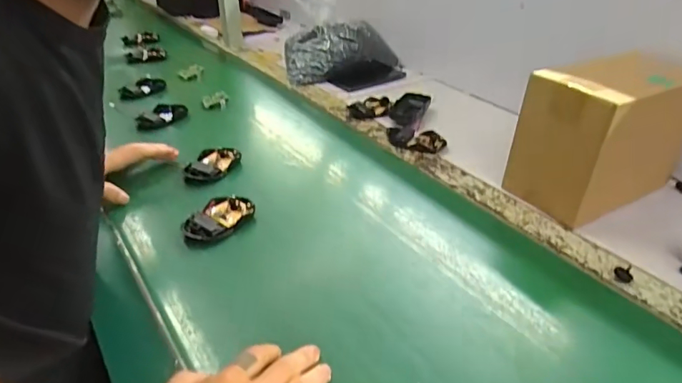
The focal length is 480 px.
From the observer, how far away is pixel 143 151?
26.76 inches

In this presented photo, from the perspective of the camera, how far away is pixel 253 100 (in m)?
0.946

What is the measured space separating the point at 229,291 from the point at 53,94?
0.843ft

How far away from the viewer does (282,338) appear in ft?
1.484

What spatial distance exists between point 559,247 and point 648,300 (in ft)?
0.336

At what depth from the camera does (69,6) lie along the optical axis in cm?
36.6

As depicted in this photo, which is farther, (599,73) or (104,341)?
(599,73)

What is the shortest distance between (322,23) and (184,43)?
45.6 centimetres

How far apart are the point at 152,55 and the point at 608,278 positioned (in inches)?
43.02

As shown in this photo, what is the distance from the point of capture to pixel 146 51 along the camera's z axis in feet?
3.864

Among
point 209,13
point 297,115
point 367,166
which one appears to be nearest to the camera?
point 367,166

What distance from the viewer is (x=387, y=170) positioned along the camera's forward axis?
703 mm

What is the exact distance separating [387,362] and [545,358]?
0.475 feet

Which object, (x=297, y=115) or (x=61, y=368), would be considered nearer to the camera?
(x=61, y=368)

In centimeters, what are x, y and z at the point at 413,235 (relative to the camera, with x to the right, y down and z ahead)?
(8.8, 5.3, 57.9)

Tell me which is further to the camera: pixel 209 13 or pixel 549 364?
pixel 209 13

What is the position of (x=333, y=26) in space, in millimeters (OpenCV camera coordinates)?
(-16, -358, 1040)

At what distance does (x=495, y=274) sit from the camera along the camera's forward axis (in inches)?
20.59

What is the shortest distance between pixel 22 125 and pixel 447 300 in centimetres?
38.9

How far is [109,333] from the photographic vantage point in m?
0.446

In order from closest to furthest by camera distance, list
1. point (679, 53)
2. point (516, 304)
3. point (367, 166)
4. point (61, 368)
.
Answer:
point (61, 368) → point (516, 304) → point (367, 166) → point (679, 53)

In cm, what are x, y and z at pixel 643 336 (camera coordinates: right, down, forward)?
(28.7, 13.8, 45.5)

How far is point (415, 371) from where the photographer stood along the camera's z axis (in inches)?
16.68
